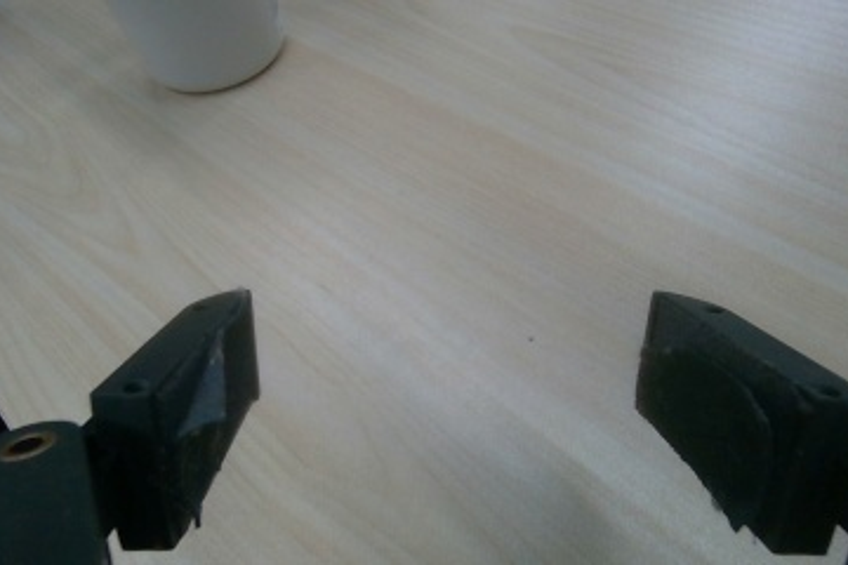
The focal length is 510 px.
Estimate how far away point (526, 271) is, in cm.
16.9
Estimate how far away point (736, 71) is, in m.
0.212
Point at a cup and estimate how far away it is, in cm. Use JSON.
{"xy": [206, 38], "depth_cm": 21.8}
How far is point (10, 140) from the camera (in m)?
0.241
